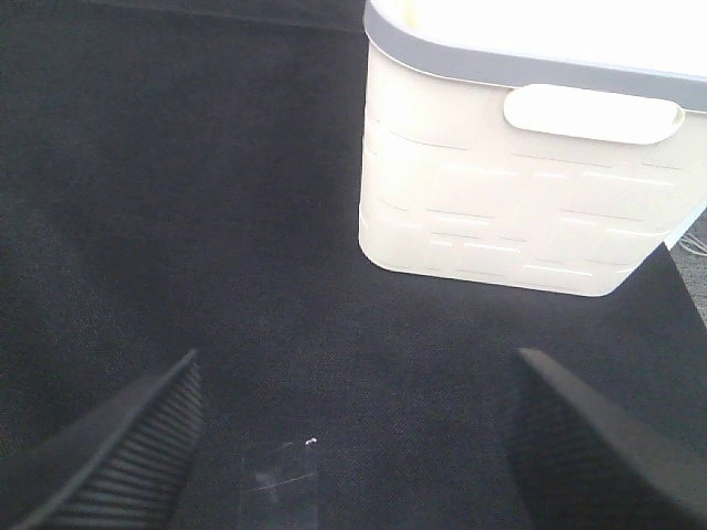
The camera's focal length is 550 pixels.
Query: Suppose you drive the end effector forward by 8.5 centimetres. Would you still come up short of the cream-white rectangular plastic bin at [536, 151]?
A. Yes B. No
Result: A.
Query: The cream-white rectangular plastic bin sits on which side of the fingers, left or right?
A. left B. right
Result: B.
